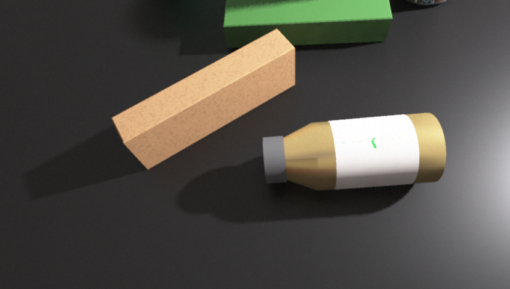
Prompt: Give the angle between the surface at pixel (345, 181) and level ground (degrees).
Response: 75

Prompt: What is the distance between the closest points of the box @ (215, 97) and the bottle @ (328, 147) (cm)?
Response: 3.9

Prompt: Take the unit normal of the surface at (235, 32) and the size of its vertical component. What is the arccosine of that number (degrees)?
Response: 90

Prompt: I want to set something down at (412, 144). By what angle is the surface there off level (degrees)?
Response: 19

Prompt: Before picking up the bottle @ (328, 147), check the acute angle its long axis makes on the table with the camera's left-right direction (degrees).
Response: 2

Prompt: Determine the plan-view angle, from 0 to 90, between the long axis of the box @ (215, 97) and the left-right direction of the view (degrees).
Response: 32

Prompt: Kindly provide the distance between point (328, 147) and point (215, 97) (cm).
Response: 8.4

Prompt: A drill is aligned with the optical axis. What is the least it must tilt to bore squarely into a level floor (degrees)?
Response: 28

